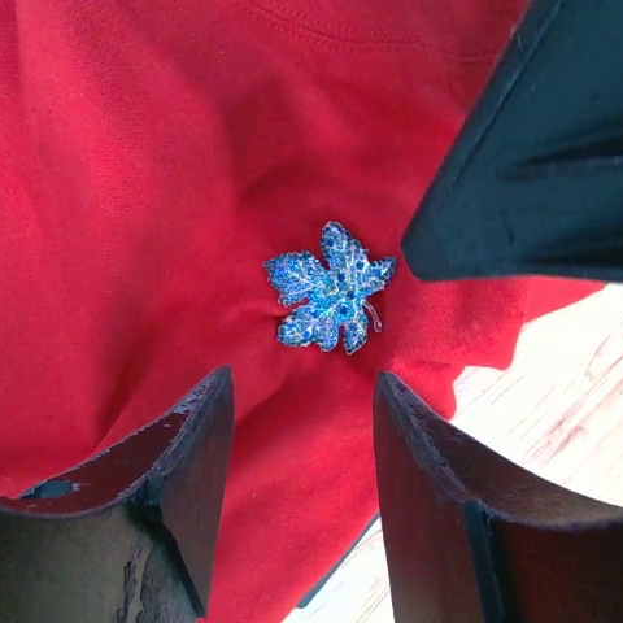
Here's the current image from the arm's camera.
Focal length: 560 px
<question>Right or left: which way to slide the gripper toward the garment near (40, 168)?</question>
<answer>It's left for the garment near (40, 168).</answer>
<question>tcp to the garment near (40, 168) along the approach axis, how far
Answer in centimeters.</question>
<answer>Close to 5.6 centimeters.</answer>
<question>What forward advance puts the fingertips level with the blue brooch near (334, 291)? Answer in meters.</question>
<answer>That'd be 0.037 meters.</answer>
